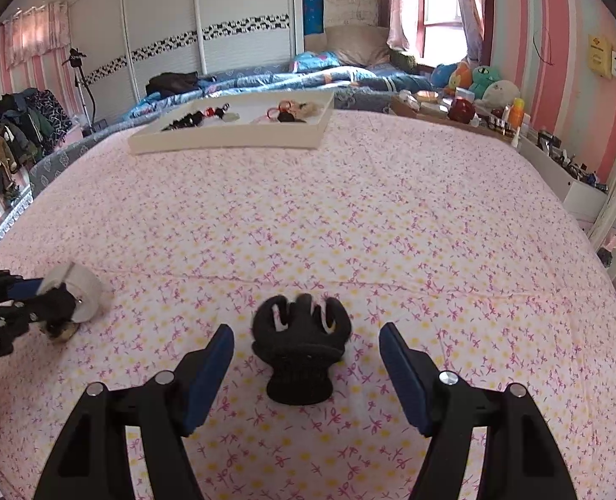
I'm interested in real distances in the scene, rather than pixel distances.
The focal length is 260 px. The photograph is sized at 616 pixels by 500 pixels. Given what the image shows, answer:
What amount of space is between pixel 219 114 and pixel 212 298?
1.360ft

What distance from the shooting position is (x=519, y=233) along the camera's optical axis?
204 mm

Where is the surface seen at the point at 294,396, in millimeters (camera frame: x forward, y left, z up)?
(106, 6, -68)

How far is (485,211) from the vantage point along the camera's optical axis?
0.226 metres

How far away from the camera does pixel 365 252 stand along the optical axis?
18.8cm

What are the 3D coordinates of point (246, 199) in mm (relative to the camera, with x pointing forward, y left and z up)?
(240, 59, 48)

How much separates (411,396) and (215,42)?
299.0 cm

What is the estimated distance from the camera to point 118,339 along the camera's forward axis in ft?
0.438

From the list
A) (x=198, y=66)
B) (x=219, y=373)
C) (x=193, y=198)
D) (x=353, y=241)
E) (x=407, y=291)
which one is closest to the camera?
(x=219, y=373)

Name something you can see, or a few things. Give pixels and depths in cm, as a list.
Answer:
- rumpled blue quilt (283, 77): 133.0 cm

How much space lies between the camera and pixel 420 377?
73 millimetres

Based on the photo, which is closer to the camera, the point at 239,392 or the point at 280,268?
the point at 239,392

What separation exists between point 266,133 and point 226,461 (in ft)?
1.101

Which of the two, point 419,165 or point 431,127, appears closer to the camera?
point 419,165

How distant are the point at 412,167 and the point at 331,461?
0.304 metres

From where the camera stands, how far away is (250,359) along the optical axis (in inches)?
5.15

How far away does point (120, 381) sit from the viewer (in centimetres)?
11.3

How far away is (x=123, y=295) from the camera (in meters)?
0.159
